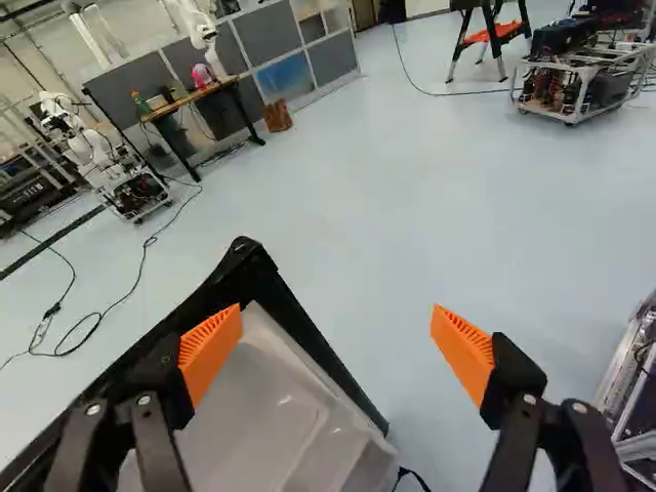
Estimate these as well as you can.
point (560, 286) z-depth (feet) = 3.0
point-to-point distance point (308, 288)–point (560, 286) (feet) = 3.4
point (149, 290) range from camera (feet) = 5.3
lens-to-point (106, 198) distance (feet) = 7.4
range offset point (308, 288) behind point (520, 406) (feet) = 3.7
3D dist point (95, 317) to point (149, 290) (feet) = 1.2
